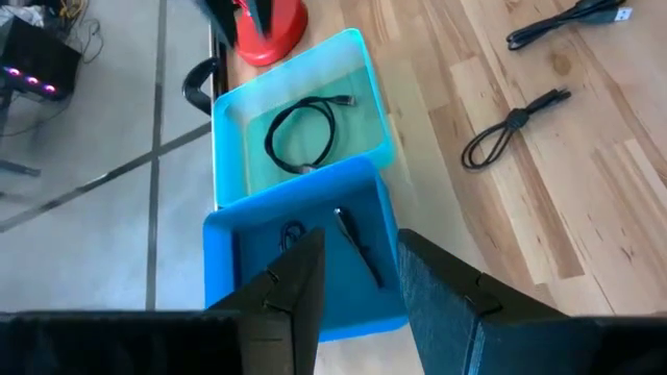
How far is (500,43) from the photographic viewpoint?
1.381 ft

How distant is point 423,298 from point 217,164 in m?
0.461

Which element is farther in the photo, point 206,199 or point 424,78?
point 206,199

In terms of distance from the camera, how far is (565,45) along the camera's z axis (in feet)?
1.262

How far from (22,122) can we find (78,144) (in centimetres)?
118.6

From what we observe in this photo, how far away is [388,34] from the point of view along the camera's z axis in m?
0.504

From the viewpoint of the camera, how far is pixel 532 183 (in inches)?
14.13

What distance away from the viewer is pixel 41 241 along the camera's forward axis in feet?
8.287

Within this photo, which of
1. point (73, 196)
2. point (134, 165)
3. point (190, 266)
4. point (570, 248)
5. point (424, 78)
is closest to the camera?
point (570, 248)

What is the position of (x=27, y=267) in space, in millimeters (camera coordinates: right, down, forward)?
(-2303, 570, 2495)

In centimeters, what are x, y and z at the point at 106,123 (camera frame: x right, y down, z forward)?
(-178.4, -52.6, 260.4)

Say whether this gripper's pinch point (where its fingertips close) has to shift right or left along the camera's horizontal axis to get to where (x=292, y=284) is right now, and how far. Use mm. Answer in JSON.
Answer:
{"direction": "left", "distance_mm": 19}

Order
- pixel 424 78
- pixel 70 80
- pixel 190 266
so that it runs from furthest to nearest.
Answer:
1. pixel 70 80
2. pixel 190 266
3. pixel 424 78

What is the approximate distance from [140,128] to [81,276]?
105.1cm

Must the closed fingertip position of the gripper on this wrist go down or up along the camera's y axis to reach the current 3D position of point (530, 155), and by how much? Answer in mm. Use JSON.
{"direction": "up", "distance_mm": 58}

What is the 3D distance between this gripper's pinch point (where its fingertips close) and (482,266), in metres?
0.295

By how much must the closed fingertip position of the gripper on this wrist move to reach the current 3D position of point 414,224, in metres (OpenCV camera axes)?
(0.084, 0.021, 0.295)

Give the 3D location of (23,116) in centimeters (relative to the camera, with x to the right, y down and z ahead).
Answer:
(-308.9, -74.0, 330.2)

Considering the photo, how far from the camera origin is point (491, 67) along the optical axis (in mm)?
417

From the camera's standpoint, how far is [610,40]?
365 mm

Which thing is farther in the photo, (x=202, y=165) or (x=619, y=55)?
(x=202, y=165)

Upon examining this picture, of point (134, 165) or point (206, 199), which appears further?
point (134, 165)

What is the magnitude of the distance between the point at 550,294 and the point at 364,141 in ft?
0.914

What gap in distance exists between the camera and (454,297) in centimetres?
6.7

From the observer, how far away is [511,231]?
0.356 metres

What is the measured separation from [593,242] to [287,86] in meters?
0.438

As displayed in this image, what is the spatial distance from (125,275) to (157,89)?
1.314 meters
